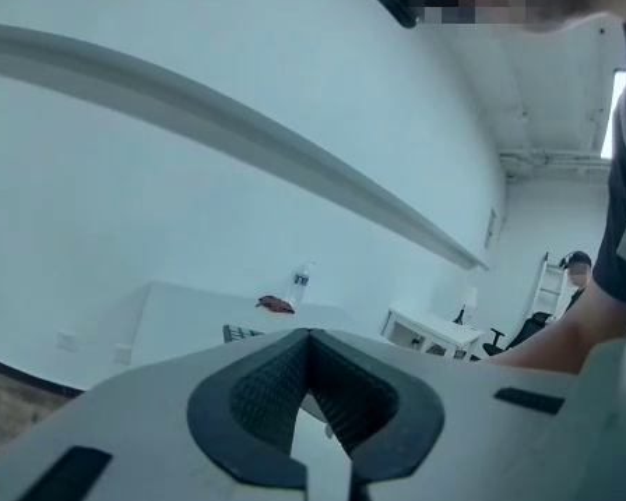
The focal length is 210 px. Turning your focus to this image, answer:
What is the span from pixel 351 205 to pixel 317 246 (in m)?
0.269

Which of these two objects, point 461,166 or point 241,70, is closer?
point 241,70

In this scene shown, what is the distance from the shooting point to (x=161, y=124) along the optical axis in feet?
1.713

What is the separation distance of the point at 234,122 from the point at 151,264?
590 millimetres

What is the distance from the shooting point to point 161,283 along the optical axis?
65.7cm

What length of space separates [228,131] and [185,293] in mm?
603

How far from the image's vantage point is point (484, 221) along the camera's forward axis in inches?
77.31

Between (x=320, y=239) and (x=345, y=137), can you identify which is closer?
(x=345, y=137)

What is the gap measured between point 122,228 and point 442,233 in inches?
71.64

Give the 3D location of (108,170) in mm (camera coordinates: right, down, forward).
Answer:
(-652, -241, 472)

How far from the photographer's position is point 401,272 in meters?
1.408

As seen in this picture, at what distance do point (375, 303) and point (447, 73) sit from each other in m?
1.790

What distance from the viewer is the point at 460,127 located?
131.9cm

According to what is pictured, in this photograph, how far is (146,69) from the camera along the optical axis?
1.242 feet

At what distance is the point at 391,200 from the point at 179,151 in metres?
0.991

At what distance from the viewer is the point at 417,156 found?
104.2 cm

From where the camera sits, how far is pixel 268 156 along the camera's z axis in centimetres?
75.2

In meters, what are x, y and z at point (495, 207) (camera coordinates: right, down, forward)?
(2.350, -0.502, 2.222)

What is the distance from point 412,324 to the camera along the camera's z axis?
4.177ft

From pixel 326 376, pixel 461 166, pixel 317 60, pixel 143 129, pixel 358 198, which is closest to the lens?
pixel 326 376

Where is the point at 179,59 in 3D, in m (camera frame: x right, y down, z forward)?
(-0.377, -0.540, 0.392)

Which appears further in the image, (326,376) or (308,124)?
(308,124)

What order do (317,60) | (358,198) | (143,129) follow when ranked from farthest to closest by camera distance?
(358,198), (317,60), (143,129)
